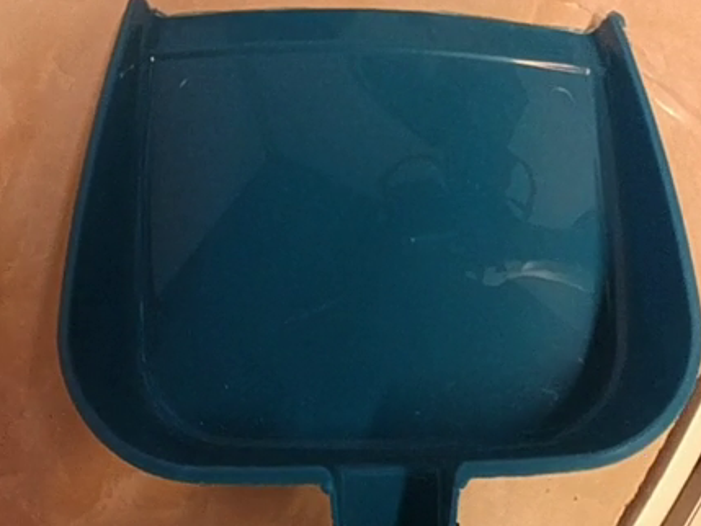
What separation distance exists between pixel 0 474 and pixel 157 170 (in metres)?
0.094

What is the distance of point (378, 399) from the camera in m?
0.110

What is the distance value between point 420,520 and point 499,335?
4.8 cm

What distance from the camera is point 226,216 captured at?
0.400 ft

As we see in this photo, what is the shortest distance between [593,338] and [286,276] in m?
0.066

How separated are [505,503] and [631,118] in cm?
9.9

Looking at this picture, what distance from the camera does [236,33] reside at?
0.429ft

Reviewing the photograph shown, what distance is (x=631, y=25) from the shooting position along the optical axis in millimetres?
140

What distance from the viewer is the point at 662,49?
140mm

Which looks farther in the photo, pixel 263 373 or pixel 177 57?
pixel 177 57

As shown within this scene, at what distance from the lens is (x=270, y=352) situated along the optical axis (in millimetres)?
113

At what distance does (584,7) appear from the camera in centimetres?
14.0

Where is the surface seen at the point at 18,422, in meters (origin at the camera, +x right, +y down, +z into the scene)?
(-0.088, 0.041, 0.132)

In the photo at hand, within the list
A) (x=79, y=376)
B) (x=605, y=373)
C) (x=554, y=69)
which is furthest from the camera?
(x=554, y=69)

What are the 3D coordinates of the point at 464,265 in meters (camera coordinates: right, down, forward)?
(0.024, 0.000, 0.120)

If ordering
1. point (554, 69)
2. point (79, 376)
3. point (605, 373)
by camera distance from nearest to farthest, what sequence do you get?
point (79, 376) → point (605, 373) → point (554, 69)

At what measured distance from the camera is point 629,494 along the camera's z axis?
135 mm

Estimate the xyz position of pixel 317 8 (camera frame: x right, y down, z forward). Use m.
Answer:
(-0.008, -0.061, 0.131)

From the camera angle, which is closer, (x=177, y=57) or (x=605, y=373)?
(x=605, y=373)

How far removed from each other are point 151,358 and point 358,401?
0.043 meters

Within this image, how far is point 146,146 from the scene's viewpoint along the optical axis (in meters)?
0.126

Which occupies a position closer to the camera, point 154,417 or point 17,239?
point 154,417

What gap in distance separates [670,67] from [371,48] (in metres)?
0.087
